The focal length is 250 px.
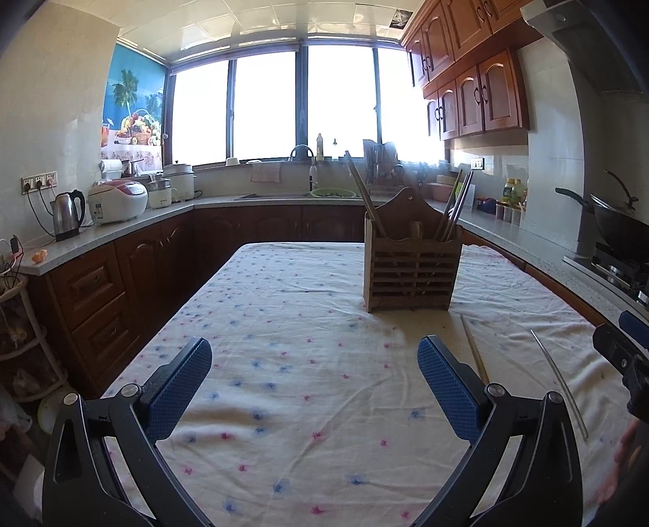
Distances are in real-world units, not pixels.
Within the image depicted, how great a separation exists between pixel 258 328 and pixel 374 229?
8.12 inches

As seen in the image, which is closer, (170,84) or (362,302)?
(362,302)

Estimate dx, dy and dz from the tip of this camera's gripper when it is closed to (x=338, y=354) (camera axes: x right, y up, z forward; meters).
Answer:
(0.031, -0.068, 0.149)

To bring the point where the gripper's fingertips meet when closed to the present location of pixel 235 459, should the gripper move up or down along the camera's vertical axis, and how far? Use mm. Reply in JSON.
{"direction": "down", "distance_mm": 119}

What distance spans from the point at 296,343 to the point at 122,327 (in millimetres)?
987

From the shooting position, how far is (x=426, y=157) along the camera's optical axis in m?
1.842

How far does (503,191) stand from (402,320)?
1452 millimetres

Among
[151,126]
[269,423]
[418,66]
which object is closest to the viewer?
[269,423]

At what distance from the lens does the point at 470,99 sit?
984mm

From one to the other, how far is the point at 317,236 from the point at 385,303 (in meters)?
1.145

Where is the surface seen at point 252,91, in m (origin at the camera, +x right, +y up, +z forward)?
(-0.541, 1.583, 1.821)

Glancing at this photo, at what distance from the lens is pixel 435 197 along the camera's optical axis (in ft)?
5.473

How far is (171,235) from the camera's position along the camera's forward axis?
48.77 inches

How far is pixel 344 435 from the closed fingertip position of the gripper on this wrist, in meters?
0.120

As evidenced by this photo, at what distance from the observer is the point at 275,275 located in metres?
0.505

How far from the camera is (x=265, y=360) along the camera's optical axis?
0.268 metres

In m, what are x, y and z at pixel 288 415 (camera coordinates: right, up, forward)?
(-0.022, -0.134, 0.195)

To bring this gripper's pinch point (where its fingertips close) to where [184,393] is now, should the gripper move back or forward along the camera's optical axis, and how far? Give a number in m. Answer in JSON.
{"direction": "back", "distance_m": 0.054}

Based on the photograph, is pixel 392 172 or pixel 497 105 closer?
pixel 497 105

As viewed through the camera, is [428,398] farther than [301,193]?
No

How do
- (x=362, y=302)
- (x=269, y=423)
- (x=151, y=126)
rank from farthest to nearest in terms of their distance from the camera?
1. (x=151, y=126)
2. (x=362, y=302)
3. (x=269, y=423)

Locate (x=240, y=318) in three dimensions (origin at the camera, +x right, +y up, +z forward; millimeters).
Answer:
(-104, -76, 348)

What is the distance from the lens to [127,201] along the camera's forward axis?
36.78 inches

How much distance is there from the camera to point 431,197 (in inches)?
67.97

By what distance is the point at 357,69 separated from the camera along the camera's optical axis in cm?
169.4

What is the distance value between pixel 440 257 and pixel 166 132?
8.425 ft

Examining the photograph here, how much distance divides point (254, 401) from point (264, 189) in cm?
188.8
